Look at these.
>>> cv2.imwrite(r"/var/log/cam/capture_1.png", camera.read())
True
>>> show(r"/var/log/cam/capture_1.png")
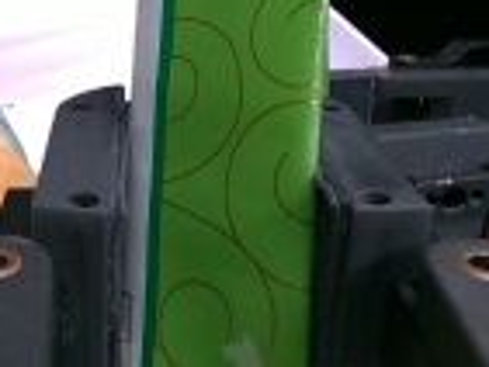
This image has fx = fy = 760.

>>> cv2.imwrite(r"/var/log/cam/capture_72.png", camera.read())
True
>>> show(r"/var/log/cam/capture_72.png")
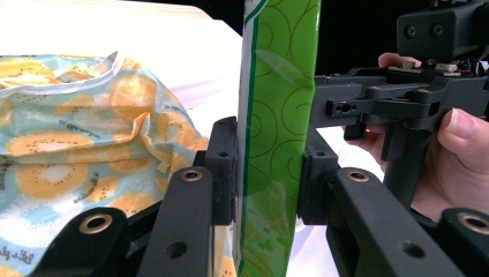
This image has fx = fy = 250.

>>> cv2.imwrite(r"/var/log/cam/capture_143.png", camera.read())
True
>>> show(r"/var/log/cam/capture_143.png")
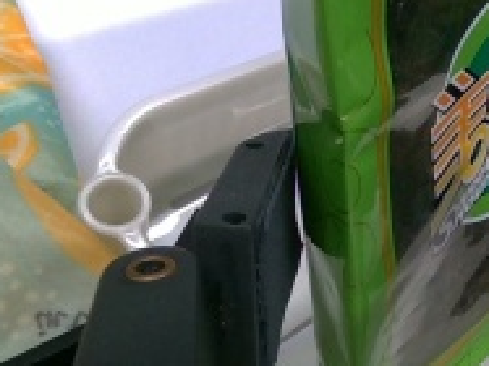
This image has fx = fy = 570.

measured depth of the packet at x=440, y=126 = 0.091 m
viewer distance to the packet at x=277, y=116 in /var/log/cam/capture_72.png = 0.079 m
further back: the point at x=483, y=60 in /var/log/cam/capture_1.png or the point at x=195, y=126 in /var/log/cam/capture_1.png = The point at x=483, y=60 in /var/log/cam/capture_1.png
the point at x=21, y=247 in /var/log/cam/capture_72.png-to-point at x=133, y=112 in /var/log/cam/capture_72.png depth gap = 0.055 m
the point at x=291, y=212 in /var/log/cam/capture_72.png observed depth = 0.086 m
